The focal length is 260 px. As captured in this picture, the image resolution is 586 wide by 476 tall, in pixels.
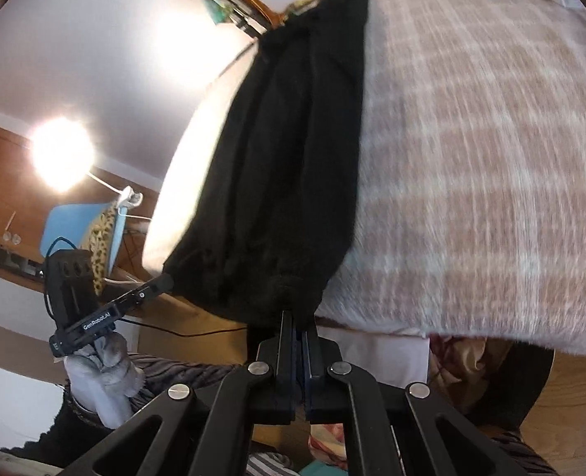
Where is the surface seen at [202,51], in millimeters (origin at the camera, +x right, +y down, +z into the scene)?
(-282, -584, 600)

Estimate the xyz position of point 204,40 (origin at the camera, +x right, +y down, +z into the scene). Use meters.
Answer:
(-0.265, -0.593, 0.553)

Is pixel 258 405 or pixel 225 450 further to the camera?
pixel 258 405

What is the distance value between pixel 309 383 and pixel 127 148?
1.626m

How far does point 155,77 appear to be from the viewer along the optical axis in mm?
709

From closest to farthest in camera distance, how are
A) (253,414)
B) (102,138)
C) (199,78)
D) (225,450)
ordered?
(225,450) → (253,414) → (199,78) → (102,138)

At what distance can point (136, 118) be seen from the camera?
0.946 metres

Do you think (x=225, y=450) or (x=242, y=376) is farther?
(x=242, y=376)

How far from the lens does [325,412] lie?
0.063 meters

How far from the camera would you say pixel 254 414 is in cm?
6.3

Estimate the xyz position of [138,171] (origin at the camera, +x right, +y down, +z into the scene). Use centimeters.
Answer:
(-104.0, -44.9, 143.8)

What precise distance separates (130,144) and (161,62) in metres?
0.722

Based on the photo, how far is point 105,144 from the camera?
119.0 cm

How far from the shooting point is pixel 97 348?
19.4 cm

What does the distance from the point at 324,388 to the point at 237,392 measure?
28mm

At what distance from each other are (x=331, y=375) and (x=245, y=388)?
27 mm

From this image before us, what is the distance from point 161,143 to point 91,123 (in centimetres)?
48.4

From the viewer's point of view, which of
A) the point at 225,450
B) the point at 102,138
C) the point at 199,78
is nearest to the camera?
the point at 225,450

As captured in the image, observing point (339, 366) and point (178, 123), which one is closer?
point (339, 366)

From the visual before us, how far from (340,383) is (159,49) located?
96.4 cm

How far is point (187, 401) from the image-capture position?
5.6 centimetres

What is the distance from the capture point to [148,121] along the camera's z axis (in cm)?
97.0

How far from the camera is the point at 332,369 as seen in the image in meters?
0.074
